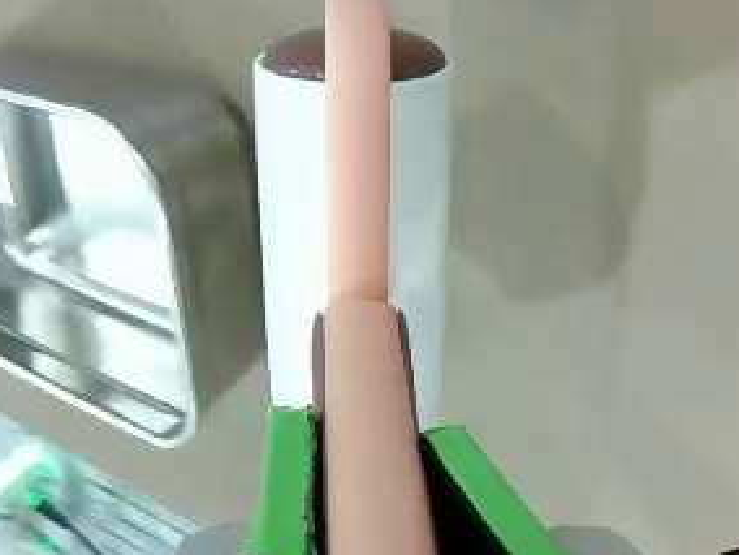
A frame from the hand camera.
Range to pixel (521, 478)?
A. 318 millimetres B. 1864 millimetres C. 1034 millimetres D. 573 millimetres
A
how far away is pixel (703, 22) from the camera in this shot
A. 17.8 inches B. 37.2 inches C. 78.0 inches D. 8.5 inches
D
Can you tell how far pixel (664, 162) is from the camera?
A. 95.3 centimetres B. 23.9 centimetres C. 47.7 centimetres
B
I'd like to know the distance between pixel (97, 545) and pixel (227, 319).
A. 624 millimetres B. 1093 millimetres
A
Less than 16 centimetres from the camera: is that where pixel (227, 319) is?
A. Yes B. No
B
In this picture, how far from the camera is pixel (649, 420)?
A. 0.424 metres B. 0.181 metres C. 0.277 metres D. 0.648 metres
C
